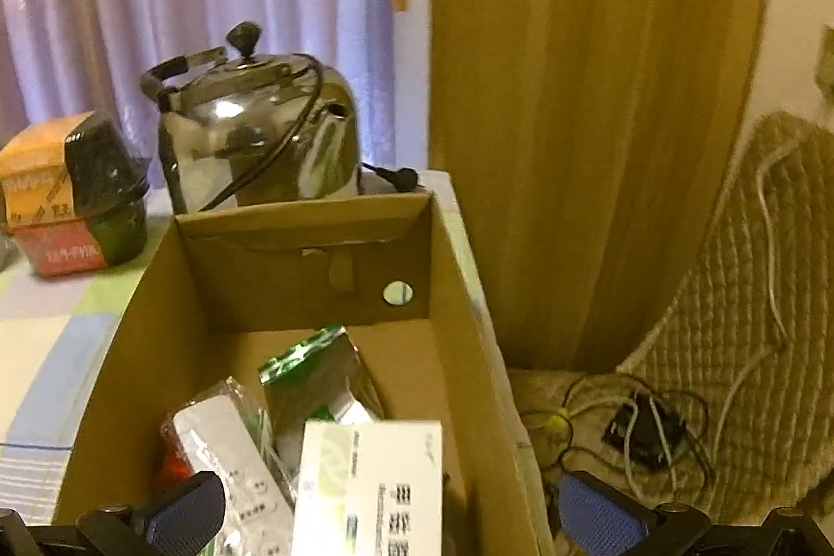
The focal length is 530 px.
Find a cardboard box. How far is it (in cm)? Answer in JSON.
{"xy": [311, 254], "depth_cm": 42.3}
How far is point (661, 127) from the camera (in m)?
0.66
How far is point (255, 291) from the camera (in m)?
0.45
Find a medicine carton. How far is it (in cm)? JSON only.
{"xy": [371, 508], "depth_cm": 24.5}
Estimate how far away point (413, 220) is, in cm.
41.0
